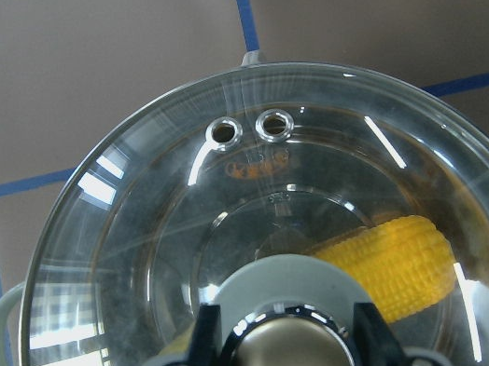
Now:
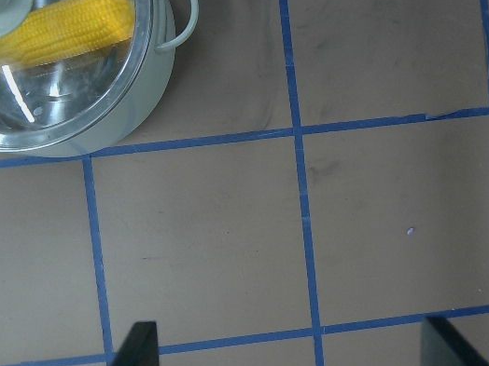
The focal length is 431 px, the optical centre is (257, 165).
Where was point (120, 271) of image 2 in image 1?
out of view
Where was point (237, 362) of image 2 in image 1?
out of view
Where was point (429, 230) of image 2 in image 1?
out of view
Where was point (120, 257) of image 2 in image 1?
out of view
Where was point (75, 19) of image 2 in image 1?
[367, 291]
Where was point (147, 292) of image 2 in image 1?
out of view
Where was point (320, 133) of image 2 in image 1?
out of view
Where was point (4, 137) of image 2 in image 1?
out of view
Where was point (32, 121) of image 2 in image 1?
out of view
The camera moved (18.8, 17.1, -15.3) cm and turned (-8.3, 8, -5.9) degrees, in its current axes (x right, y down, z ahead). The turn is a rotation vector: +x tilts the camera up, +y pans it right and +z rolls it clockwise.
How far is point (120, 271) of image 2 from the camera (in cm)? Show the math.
Match in image 1: out of view, so can't triangulate
Depth ≈ 49.8 cm
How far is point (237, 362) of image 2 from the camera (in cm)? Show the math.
Match in image 1: out of view, so can't triangulate
Depth ≈ 50.9 cm
